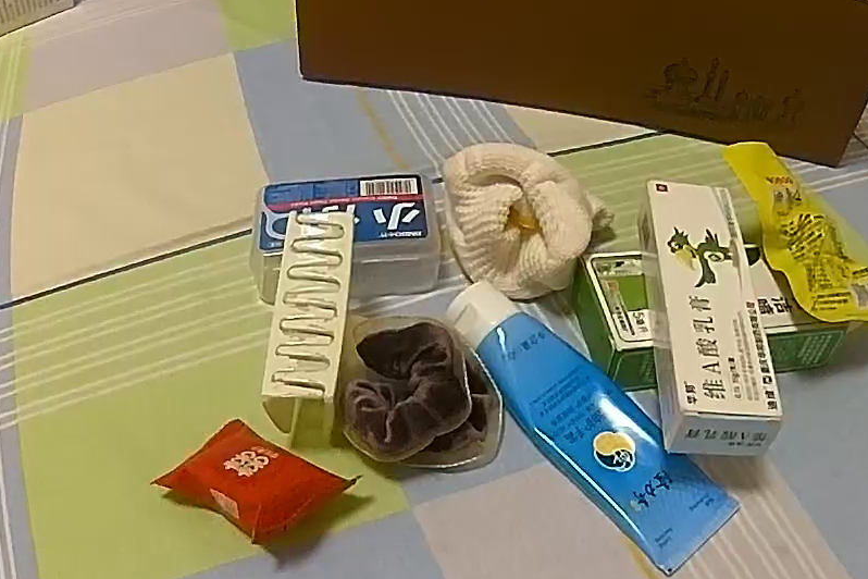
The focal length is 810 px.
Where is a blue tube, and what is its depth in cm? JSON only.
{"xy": [594, 427], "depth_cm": 32.3}
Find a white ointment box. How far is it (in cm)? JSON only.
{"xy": [710, 318], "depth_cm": 29.8}
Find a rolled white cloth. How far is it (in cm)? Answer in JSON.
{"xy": [523, 220], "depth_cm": 35.1}
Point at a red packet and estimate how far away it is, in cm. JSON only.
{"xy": [251, 478], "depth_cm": 27.4}
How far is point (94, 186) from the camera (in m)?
0.392
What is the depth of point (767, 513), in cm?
31.7
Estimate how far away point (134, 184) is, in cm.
39.7
